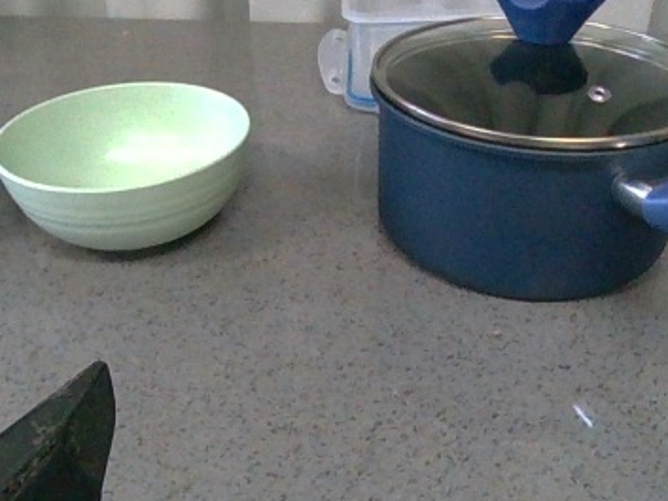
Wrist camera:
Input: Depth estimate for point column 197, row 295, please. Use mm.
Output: 369 millimeters
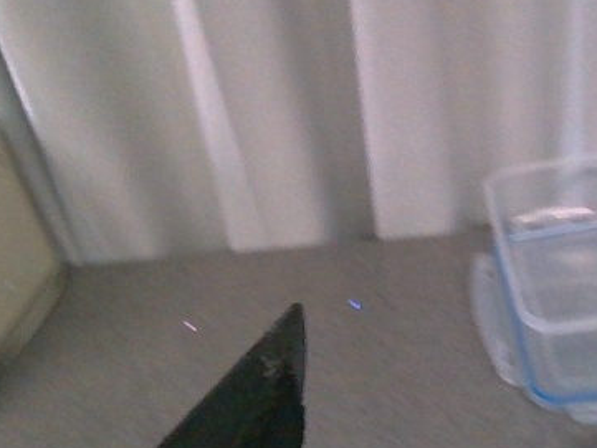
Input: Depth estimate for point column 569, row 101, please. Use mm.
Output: 532 millimeters
